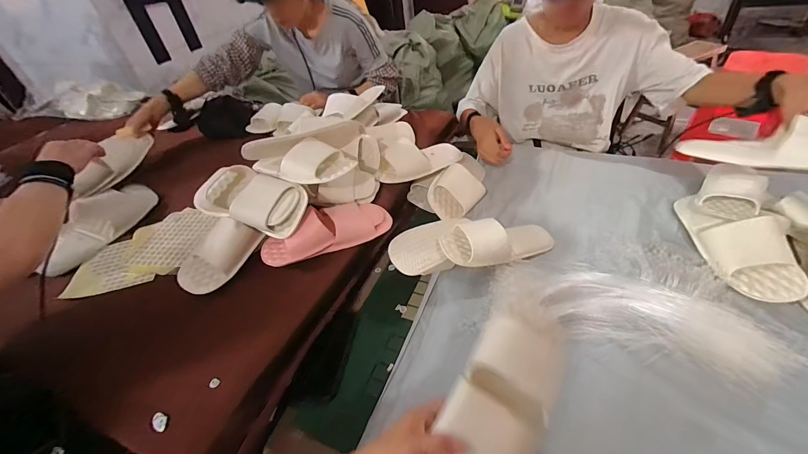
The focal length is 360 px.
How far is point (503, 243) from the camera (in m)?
0.688
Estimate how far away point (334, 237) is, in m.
0.623
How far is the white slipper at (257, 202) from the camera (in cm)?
64.8
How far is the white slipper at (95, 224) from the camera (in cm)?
75.9
